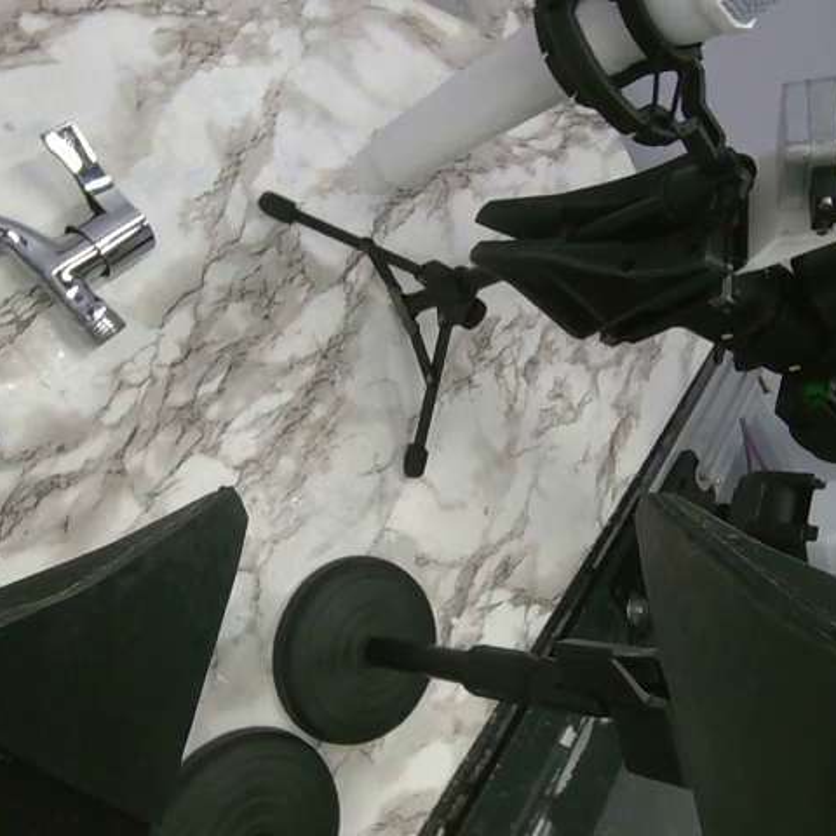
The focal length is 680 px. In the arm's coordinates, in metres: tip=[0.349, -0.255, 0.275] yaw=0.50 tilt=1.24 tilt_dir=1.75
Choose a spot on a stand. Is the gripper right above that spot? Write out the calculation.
Stand: pixel (453, 298)
Where the gripper would land: (109, 556)
Offset right in the picture ≈ 0.160 m
Offset up in the picture ≈ 0.159 m
Picture right, in the arm's axes = (cos(yaw), sin(yaw)) = (cos(0.50), sin(0.50)) = (0.878, 0.479)
Picture up, in the arm's axes = (-sin(yaw), cos(yaw)) = (-0.479, 0.878)
Move = offset right · picture right + offset up · picture up = 0.160 · (0.878, 0.479) + 0.159 · (-0.479, 0.878) = (0.064, 0.216) m
New position = tip + move = (0.349, -0.255) + (0.064, 0.216) = (0.413, -0.039) m
Length of the move = √(0.064² + 0.216²) = 0.225 m
Lined up (within 0.02 m)? 0.225 ≥ 0.02, so no
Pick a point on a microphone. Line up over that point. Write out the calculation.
Microphone: pixel (478, 108)
Where the gripper would land: (109, 556)
Offset right in the picture ≈ 0.078 m
Offset up in the picture ≈ 0.186 m
Picture right, in the arm's axes = (cos(yaw), sin(yaw)) = (cos(0.50), sin(0.50)) = (0.878, 0.479)
Picture up, in the arm's axes = (-sin(yaw), cos(yaw)) = (-0.479, 0.878)
Move = offset right · picture right + offset up · picture up = 0.078 · (0.878, 0.479) + 0.186 · (-0.479, 0.878) = (-0.021, 0.201) m
New position = tip + move = (0.349, -0.255) + (-0.021, 0.201) = (0.328, -0.054) m
Length of the move = √((-0.021)² + 0.201²) = 0.202 m
Lined up before moving (within 0.02 m)? 0.202 ≥ 0.02, so no
